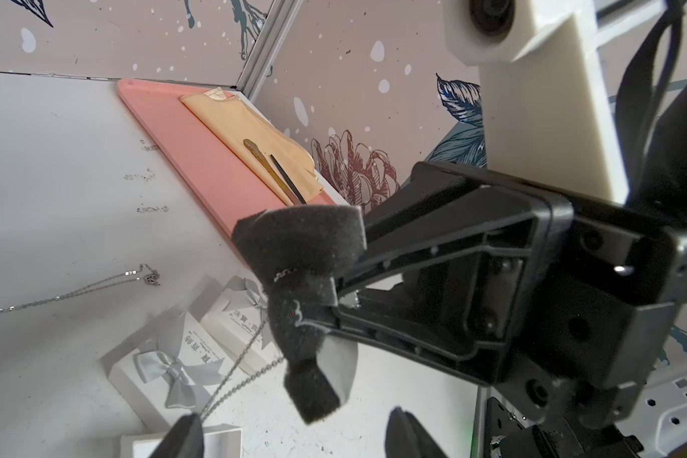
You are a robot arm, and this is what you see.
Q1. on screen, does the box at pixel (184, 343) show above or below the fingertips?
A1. above

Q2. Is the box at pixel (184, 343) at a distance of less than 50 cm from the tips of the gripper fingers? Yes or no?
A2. yes

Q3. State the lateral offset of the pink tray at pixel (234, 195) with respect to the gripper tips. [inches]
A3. left by 3 in

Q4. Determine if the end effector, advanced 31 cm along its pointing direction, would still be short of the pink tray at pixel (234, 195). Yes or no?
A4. yes

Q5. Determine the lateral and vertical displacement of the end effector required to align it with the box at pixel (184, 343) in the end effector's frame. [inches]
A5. left by 4 in, then down by 5 in

